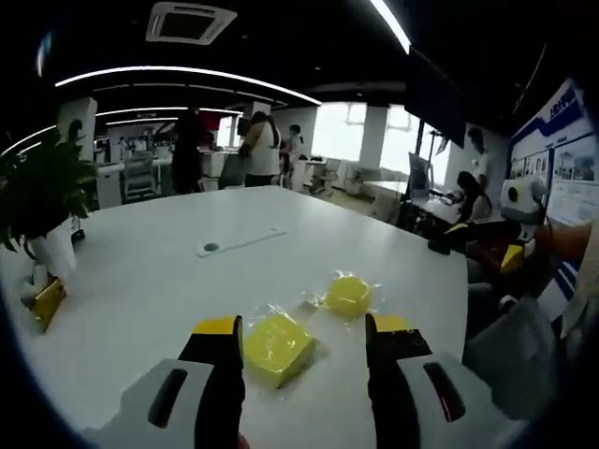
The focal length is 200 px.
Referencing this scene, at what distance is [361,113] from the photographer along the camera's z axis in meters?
4.620

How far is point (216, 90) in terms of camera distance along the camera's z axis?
4.310 metres

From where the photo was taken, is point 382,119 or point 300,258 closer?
point 300,258

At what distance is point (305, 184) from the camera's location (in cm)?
495.0

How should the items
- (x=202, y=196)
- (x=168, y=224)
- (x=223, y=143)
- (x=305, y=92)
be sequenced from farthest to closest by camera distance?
(x=223, y=143) → (x=305, y=92) → (x=202, y=196) → (x=168, y=224)

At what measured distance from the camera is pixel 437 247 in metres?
0.630

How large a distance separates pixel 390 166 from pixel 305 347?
5.017m

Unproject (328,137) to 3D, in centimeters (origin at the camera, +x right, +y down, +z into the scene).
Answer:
(72.4, -255.4, 536.7)

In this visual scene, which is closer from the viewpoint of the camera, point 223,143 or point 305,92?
point 305,92

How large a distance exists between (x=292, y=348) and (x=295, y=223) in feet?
1.713

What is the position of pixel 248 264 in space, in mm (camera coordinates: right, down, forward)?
(-124, 90, 431)

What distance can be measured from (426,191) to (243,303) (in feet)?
3.636

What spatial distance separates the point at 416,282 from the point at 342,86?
4.902 metres

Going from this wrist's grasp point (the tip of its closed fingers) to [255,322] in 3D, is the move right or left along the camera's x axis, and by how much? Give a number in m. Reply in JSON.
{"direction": "left", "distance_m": 0.073}

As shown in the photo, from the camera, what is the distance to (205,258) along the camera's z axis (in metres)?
0.422

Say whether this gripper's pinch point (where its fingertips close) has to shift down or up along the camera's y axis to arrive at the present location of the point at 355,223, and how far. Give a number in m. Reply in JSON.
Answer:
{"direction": "up", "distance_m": 0.056}

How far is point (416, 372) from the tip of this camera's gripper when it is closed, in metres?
0.090

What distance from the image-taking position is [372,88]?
3.457 meters

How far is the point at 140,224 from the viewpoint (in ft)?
1.682

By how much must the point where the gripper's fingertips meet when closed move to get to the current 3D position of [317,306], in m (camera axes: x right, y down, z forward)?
(0.029, 0.098, 0.213)

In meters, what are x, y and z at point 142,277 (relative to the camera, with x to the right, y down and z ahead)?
(-0.338, 0.111, 0.304)

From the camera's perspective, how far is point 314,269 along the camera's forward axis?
44.9cm

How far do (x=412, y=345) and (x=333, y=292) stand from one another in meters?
0.272

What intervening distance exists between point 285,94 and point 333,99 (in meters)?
1.489

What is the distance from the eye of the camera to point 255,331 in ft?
0.738

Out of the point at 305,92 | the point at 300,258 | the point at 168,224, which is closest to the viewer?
the point at 300,258

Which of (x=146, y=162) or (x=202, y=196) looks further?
(x=146, y=162)
